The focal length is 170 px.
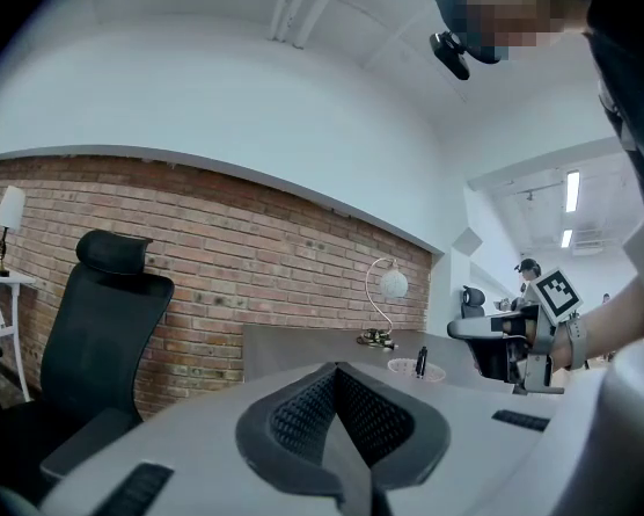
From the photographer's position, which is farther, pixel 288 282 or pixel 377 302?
pixel 377 302

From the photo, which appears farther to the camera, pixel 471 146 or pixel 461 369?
pixel 471 146

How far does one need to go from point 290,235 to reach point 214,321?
0.55 m

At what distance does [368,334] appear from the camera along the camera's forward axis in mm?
720

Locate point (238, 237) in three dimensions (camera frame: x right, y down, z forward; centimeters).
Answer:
(-39.9, -10.3, 79.4)

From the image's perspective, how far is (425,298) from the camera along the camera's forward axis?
132.5cm

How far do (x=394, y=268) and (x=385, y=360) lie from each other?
0.43 meters

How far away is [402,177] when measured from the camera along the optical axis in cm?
116.9

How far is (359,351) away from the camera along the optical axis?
1.879 ft

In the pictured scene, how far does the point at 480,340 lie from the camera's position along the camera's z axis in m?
0.17

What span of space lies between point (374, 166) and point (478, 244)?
126.1cm

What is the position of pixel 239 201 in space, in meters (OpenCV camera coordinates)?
(-0.410, -0.285, 0.816)

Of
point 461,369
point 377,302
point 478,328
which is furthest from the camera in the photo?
point 377,302

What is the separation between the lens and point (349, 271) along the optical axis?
102.7cm

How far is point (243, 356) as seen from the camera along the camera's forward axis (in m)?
0.40

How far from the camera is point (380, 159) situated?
1.09 metres

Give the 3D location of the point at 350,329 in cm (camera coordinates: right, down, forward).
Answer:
(16.6, 42.5, 96.8)

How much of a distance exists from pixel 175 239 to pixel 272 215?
47.7 cm

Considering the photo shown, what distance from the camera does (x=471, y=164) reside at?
1256 mm

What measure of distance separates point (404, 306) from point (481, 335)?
1.15 m

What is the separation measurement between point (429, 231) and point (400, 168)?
53.1cm

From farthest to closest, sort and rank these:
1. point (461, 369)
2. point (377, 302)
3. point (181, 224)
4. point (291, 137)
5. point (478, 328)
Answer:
point (377, 302) > point (291, 137) > point (181, 224) > point (461, 369) > point (478, 328)

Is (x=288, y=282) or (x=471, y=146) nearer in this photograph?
(x=288, y=282)
